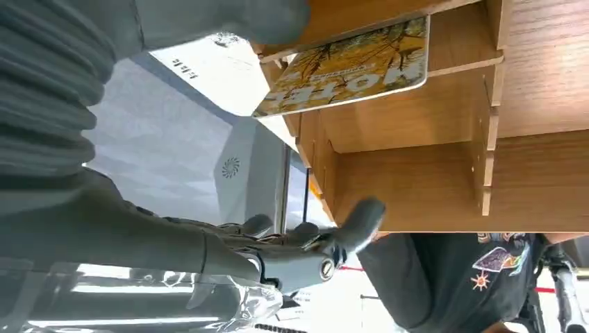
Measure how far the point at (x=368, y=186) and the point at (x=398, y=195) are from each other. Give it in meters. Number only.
0.022

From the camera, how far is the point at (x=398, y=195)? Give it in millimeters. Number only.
209

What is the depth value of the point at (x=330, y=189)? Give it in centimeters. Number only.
21.8

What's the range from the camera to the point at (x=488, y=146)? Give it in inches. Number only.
5.5

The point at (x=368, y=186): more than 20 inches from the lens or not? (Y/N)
N.

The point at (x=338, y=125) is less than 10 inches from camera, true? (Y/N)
Y.

